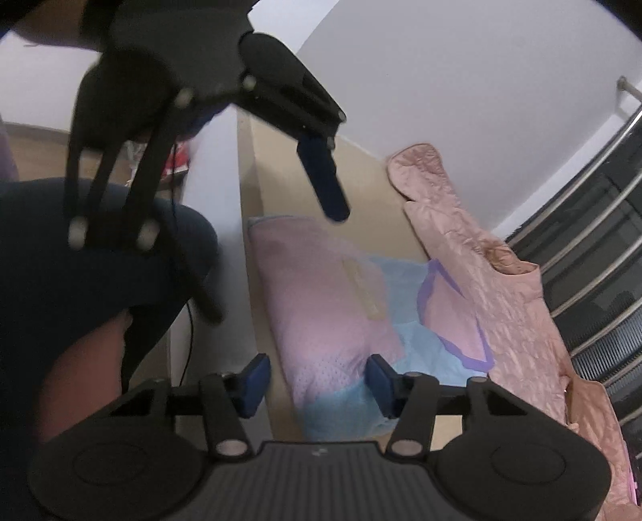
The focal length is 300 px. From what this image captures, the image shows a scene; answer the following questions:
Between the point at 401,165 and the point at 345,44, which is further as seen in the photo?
the point at 401,165

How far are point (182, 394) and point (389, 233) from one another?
0.343 m

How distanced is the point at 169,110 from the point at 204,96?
0.016 meters

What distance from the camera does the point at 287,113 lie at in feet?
0.425

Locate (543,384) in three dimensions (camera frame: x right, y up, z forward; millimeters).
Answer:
(439, -185, 445)

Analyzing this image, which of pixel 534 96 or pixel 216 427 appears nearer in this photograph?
pixel 216 427

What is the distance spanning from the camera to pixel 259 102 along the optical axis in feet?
0.401

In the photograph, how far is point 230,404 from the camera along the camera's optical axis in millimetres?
77

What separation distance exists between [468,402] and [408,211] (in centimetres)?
44.4

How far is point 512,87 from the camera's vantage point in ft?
1.587

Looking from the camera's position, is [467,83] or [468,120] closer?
[467,83]

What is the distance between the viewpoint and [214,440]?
0.197 ft

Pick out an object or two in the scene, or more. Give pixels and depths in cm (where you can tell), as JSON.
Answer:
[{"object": "pink quilted jacket", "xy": [502, 289]}, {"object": "folded pink panel", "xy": [321, 305]}, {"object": "beige table", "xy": [281, 168], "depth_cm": 31.7}]

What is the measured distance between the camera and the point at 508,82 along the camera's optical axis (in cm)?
47.0

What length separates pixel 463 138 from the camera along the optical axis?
61.1 centimetres

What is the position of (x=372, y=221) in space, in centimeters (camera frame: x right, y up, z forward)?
(6.8, 9.0, 37.6)

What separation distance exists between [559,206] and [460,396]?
0.955 m

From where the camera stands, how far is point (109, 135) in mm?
78
